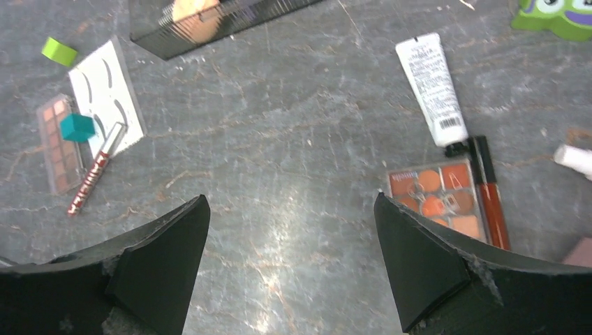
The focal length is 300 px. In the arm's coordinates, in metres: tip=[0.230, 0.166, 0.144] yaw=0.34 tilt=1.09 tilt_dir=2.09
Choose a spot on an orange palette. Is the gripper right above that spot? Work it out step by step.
Orange palette: pixel (432, 188)
Where the gripper would land: (339, 211)
Gap right in the picture: about 0.079 m
Gap up in the picture: about 0.018 m
Picture right, in the arm's axes = (cos(yaw), sin(yaw)) = (cos(0.34), sin(0.34)) = (0.943, 0.333)
Picture up, in the arm's axes = (-sin(yaw), cos(yaw)) = (-0.333, 0.943)
Move = gap right * picture right + gap up * picture up = 0.079 * (0.943, 0.333) + 0.018 * (-0.333, 0.943) = (0.069, 0.043) m
New position = tip + move = (0.230, 0.166) + (0.069, 0.043) = (0.299, 0.209) m
Distance to move = sqrt(0.069^2 + 0.043^2) = 0.081 m
Lined up (within 0.02 m)? 0.081 >= 0.02, so no
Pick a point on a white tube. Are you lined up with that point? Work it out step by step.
White tube: pixel (420, 51)
Where the gripper would land: (339, 211)
Gap right in the picture: about 0.078 m
Gap up in the picture: about 0.139 m
Picture right, in the arm's axes = (cos(yaw), sin(yaw)) = (cos(0.34), sin(0.34)) = (0.943, 0.333)
Picture up, in the arm's axes = (-sin(yaw), cos(yaw)) = (-0.333, 0.943)
Move = gap right * picture right + gap up * picture up = 0.078 * (0.943, 0.333) + 0.139 * (-0.333, 0.943) = (0.027, 0.157) m
New position = tip + move = (0.230, 0.166) + (0.027, 0.157) = (0.257, 0.323) m
Distance to move = sqrt(0.027^2 + 0.157^2) = 0.159 m
Lined up (within 0.02 m)? 0.159 >= 0.02, so no
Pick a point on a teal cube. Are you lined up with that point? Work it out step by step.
Teal cube: pixel (77, 125)
Where the gripper would land: (339, 211)
Gap right in the picture: about -0.314 m
Gap up in the picture: about 0.105 m
Picture right, in the arm's axes = (cos(yaw), sin(yaw)) = (cos(0.34), sin(0.34)) = (0.943, 0.333)
Picture up, in the arm's axes = (-sin(yaw), cos(yaw)) = (-0.333, 0.943)
Move = gap right * picture right + gap up * picture up = -0.314 * (0.943, 0.333) + 0.105 * (-0.333, 0.943) = (-0.331, -0.006) m
New position = tip + move = (0.230, 0.166) + (-0.331, -0.006) = (-0.101, 0.160) m
Distance to move = sqrt((-0.331)^2 + (-0.006)^2) = 0.331 m
Lined up (within 0.02 m)? 0.331 >= 0.02, so no
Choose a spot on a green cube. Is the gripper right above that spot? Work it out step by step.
Green cube: pixel (56, 51)
Where the gripper would land: (339, 211)
Gap right in the picture: about -0.365 m
Gap up in the picture: about 0.211 m
Picture right, in the arm's axes = (cos(yaw), sin(yaw)) = (cos(0.34), sin(0.34)) = (0.943, 0.333)
Picture up, in the arm's axes = (-sin(yaw), cos(yaw)) = (-0.333, 0.943)
Move = gap right * picture right + gap up * picture up = -0.365 * (0.943, 0.333) + 0.211 * (-0.333, 0.943) = (-0.414, 0.077) m
New position = tip + move = (0.230, 0.166) + (-0.414, 0.077) = (-0.184, 0.243) m
Distance to move = sqrt((-0.414)^2 + 0.077^2) = 0.421 m
Lined up (within 0.02 m)? 0.421 >= 0.02, so no
